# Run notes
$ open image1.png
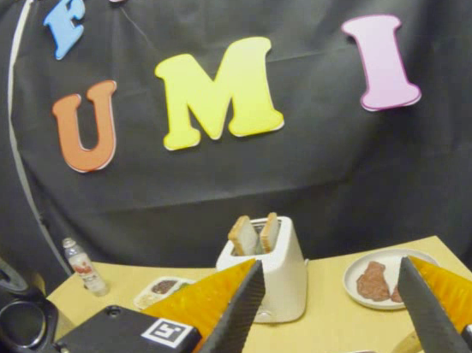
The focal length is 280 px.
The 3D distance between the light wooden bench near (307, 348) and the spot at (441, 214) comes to 599 mm.
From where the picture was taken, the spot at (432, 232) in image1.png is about 657 mm away.
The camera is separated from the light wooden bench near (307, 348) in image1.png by 369 mm.
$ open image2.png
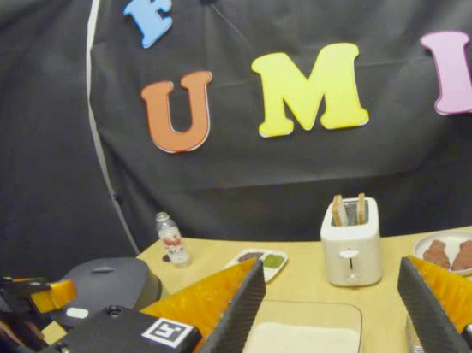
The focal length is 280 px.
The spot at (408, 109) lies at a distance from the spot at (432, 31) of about 327 mm.
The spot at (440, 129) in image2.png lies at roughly 645 mm from the camera.
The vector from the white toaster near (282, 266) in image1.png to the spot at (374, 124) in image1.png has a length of 481 mm.
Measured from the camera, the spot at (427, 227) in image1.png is 658 mm away.
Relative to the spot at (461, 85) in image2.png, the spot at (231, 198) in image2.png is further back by 397 mm.
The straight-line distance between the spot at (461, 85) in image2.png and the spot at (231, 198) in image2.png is 885 mm.
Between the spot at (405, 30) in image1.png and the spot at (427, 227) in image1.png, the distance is 675 mm.
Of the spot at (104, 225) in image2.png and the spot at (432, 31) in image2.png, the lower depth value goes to the spot at (432, 31) in image2.png.
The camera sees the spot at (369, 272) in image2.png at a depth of 510 mm.
